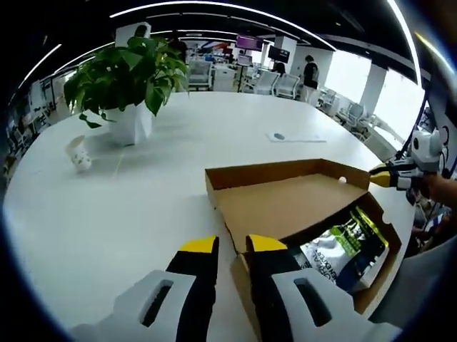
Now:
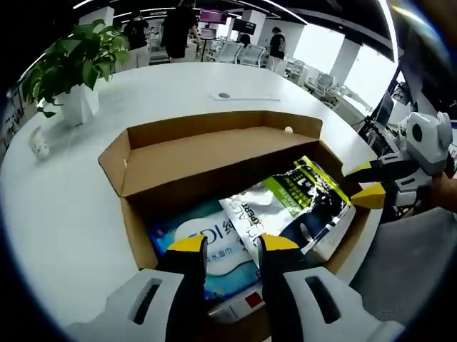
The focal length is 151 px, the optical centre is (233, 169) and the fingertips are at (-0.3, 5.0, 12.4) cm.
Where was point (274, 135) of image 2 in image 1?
[333, 185]
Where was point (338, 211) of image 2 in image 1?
[378, 251]
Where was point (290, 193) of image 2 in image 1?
[348, 239]
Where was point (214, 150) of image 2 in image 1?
[291, 201]
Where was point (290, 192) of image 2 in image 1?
[348, 238]
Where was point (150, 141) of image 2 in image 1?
[229, 184]
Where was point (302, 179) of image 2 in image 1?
[356, 227]
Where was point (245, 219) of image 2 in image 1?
[318, 261]
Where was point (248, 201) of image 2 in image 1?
[319, 247]
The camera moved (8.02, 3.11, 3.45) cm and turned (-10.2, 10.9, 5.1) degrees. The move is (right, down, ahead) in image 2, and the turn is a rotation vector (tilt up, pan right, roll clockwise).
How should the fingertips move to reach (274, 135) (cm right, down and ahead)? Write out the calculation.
Match in image 1: (333, 185)
Lens distortion: too large to triangulate
Depth ≈ 25.6 cm
Right of the camera ≈ 7.2 cm
Down from the camera ≈ -6.1 cm
From the fingertips = (right, down, depth) - fingertips = (7.2, -6.1, 25.6) - (-0.3, 5.0, 12.4) = (7.5, -11.1, 13.2) cm
If I closed now, would that point be between the fingertips? no
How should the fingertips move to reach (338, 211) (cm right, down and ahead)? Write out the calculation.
Match in image 1: (378, 251)
Lens distortion: too large to triangulate
Depth ≈ 15.9 cm
Right of the camera ≈ 13.9 cm
Down from the camera ≈ 5.5 cm
From the fingertips = (right, down, depth) - fingertips = (13.9, 5.5, 15.9) - (-0.3, 5.0, 12.4) = (14.2, 0.5, 3.5) cm
If I closed now, would that point be between the fingertips? no
